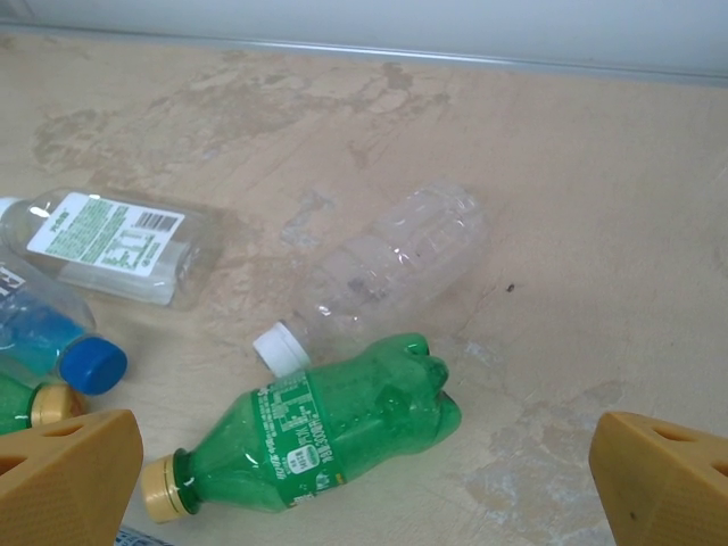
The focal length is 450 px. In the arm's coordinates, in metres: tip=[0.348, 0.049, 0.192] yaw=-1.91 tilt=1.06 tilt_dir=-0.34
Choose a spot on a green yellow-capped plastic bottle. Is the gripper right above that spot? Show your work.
Green yellow-capped plastic bottle: pixel (329, 438)
Going straight down, the gripper lands at: (370, 515)
Error right in the picture ≈ -0.018 m
Error up in the picture ≈ 0.028 m
Picture right, in the arm's axes = (cos(yaw), sin(yaw)) = (cos(-1.91), sin(-1.91)) = (-0.333, -0.943)
Picture up, in the arm's axes = (-sin(yaw), cos(yaw)) = (0.943, -0.333)
Move = error right × picture right + error up × picture up = -0.018 × (-0.333, -0.943) + 0.028 × (0.943, -0.333) = (0.032, 0.008) m
New position = tip + move = (0.348, 0.049) + (0.032, 0.008) = (0.380, 0.057) m
Length of the move = √(0.032² + 0.008²) = 0.033 m
Lined up (within 0.02 m)? 0.033 ≥ 0.02, so no
